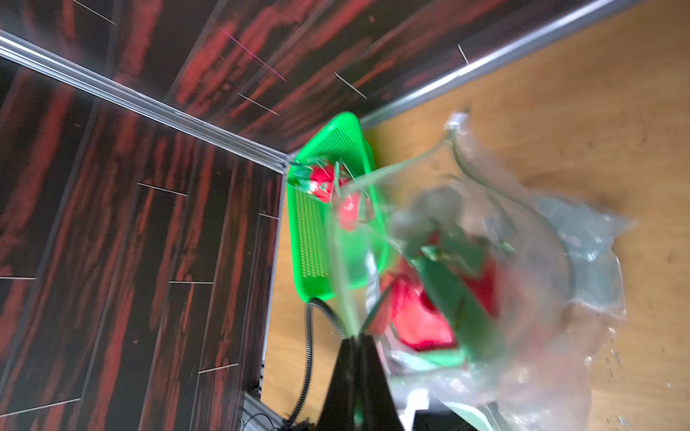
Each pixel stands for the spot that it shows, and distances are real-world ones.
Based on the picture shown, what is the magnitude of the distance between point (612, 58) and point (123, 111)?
1.00 meters

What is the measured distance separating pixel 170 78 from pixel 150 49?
0.251ft

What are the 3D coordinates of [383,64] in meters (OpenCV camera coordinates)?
(0.072, -0.289, 0.499)

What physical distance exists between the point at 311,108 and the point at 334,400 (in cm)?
66.4

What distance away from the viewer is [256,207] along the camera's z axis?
870 millimetres

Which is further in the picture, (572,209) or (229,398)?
(229,398)

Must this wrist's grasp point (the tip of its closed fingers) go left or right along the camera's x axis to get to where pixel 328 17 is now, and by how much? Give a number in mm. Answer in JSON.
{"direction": "left", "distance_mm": 36}

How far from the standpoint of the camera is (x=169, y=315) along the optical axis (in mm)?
649

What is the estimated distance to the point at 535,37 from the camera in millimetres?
414

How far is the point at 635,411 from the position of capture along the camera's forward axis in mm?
265

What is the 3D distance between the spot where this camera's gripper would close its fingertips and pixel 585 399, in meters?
0.38

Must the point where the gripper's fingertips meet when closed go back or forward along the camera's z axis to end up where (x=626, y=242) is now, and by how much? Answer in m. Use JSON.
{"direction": "forward", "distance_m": 0.199}

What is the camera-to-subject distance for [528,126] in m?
0.39

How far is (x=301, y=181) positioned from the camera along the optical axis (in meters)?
0.61

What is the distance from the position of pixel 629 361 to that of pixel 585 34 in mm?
424

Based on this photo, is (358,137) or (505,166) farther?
(358,137)

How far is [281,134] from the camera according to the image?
0.78m

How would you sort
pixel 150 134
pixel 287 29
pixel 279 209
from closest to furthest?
pixel 287 29 → pixel 150 134 → pixel 279 209

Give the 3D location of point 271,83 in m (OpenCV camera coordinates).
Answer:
(-0.180, -0.283, 0.559)

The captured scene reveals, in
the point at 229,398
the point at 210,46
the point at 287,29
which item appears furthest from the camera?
the point at 229,398

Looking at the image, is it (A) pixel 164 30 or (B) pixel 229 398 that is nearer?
(A) pixel 164 30

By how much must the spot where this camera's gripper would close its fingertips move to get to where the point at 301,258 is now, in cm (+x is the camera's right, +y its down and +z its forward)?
(-11.7, 5.2, 49.2)

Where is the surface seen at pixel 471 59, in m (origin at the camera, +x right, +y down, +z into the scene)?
(0.245, -0.288, 0.483)

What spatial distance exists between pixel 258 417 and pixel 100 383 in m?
0.39

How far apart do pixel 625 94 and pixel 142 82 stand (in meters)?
0.92

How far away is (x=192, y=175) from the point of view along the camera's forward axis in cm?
72.7

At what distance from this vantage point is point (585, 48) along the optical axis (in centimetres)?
36.2
